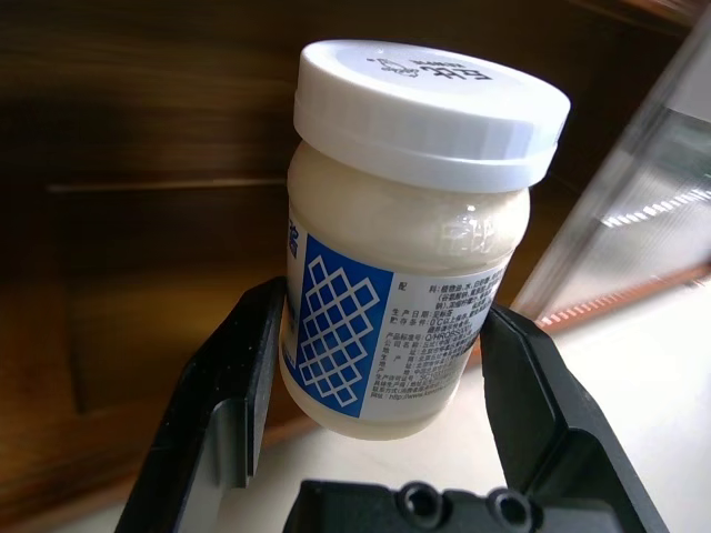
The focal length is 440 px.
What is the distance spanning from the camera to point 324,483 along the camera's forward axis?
61mm

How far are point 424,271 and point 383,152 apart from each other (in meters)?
0.023

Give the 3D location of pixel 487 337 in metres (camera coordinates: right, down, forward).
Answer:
(0.032, 0.016, 0.105)

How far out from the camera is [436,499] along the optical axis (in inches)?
2.38

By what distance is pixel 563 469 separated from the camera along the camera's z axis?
0.240ft

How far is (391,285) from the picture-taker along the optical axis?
0.264ft

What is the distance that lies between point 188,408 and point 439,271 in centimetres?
4.7

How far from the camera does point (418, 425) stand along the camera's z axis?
108 mm

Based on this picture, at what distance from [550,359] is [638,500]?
2.7 centimetres

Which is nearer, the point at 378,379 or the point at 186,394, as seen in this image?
the point at 186,394

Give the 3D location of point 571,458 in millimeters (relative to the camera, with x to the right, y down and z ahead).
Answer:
(35, 31, 71)

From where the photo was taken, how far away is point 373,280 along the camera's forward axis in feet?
0.265

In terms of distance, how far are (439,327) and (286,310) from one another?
0.129 feet

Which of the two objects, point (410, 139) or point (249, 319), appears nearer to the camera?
point (410, 139)

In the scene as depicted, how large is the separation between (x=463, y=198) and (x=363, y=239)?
0.060 ft

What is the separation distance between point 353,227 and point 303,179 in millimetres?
15

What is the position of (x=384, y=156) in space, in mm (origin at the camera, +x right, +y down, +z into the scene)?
(5, -17, 67)

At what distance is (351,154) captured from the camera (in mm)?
70

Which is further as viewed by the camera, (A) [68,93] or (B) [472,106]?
(A) [68,93]

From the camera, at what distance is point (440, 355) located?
9.4cm

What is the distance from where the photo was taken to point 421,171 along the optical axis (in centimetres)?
6.7
